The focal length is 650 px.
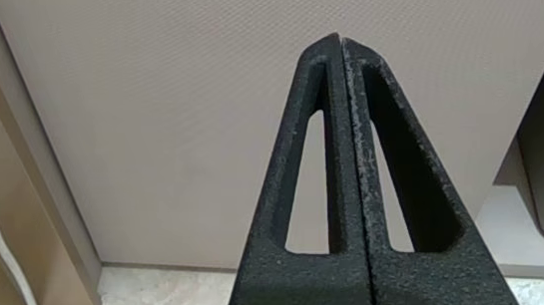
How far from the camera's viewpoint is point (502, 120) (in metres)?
0.55

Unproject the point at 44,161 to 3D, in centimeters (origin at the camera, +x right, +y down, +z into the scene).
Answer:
(-20.6, 0.7, 59.9)

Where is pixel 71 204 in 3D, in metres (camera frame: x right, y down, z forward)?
(-0.205, 0.051, 0.681)

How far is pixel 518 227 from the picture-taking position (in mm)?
818

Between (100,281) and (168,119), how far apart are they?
343 millimetres

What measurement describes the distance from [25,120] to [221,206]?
222mm

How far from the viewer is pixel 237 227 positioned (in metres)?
0.73

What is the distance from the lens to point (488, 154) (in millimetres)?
589

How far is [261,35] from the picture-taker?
47.9 centimetres

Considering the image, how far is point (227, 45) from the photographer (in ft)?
1.60

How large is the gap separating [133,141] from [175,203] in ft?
0.37

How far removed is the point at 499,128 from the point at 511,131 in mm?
12

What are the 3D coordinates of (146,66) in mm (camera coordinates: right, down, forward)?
(-99, -69, 512)

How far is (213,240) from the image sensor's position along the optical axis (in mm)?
753

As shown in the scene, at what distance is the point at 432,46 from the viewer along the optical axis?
0.48 m

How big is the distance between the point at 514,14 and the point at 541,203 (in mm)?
412

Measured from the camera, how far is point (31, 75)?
52.6cm

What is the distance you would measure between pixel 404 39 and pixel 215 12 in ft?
0.46
